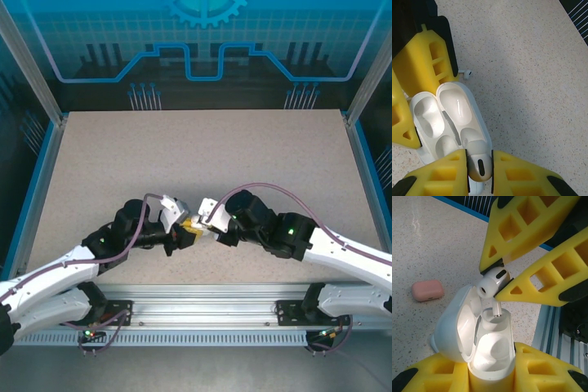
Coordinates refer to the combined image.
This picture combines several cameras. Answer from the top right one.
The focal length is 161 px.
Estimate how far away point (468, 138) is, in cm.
9.8
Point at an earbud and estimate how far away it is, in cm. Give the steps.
Pixel: (478, 166)
Opposite edges: (477, 140), (481, 181)
Span in pixels = sqrt((481 - 477)**2 + (181 - 140)**2) = 41 px
Real span ~ 2.2 cm
Depth = focal length * real span / span in pixels = 161 * 2.2 / 41 = 8.6 cm
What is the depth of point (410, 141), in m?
0.089
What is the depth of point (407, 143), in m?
0.088
